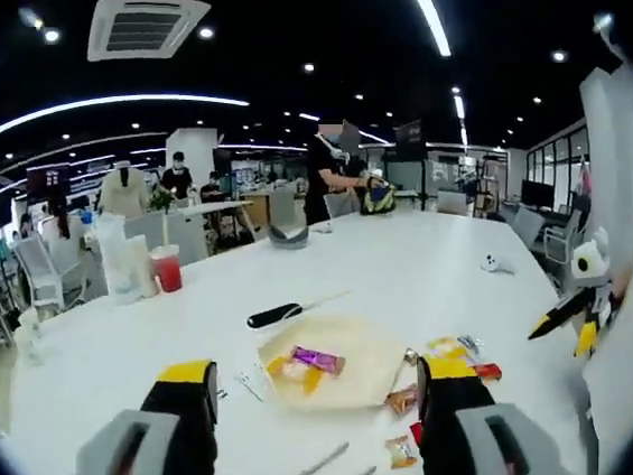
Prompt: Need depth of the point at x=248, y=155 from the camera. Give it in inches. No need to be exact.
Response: 226

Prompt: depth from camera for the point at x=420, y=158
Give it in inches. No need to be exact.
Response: 70

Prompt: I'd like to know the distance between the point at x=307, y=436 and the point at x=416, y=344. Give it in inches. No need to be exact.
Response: 10

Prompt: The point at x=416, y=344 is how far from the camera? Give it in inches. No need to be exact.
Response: 14

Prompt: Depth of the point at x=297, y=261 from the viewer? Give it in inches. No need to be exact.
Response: 31

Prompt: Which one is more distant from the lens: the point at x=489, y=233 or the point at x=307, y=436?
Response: point at x=489, y=233

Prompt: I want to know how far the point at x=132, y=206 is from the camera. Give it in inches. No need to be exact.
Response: 66

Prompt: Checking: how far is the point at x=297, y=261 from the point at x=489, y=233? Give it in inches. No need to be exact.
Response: 42

